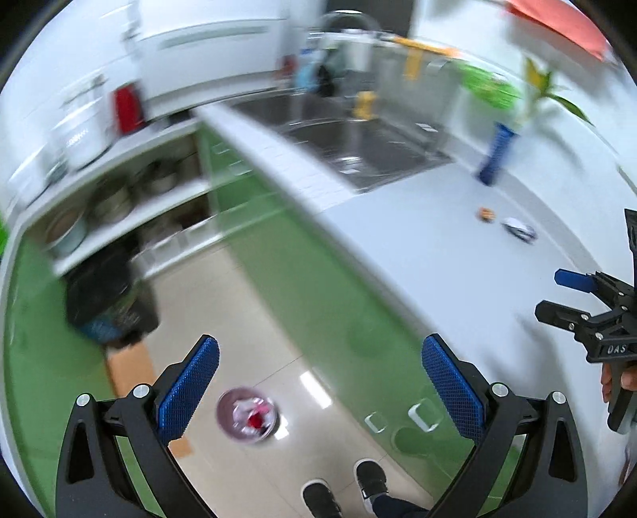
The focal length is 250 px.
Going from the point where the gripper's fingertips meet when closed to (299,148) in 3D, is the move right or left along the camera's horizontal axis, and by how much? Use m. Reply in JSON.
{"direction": "left", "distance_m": 0.047}

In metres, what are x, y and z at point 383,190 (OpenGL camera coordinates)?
(0.113, 0.144, -0.417)

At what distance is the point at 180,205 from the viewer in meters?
1.23

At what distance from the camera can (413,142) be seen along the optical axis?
2.001ft

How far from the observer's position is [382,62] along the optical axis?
59.8 centimetres

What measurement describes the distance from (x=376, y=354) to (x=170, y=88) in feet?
3.34

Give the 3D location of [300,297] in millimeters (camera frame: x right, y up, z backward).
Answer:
(-53, -73, -648)

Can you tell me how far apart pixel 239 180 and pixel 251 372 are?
776mm

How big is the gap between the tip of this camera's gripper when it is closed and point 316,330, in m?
0.57

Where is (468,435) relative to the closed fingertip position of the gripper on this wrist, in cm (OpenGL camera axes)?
(5.1, -2.2, 7.2)

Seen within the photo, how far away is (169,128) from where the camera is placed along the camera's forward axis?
69.3 cm

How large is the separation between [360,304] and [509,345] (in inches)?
9.74

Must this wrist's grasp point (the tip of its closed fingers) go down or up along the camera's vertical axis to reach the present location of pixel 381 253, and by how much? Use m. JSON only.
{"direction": "up", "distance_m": 0.057}

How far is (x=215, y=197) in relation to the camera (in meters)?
1.00

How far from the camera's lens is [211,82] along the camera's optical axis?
0.65 meters

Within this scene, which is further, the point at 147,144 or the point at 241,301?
the point at 241,301

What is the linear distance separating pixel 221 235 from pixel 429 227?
3.879 feet

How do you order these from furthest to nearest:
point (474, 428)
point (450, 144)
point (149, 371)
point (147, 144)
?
1. point (149, 371)
2. point (147, 144)
3. point (450, 144)
4. point (474, 428)

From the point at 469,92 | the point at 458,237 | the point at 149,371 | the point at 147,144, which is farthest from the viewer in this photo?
the point at 149,371

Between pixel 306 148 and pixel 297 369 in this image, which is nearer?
pixel 306 148

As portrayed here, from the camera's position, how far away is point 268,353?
1.03m

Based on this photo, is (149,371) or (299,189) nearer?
(299,189)

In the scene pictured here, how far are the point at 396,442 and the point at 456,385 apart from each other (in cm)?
77.0

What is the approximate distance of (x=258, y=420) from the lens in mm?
804

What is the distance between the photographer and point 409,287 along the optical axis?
297mm

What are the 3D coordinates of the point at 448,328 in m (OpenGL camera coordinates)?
(0.157, -0.072, -0.266)

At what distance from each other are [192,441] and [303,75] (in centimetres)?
163.3
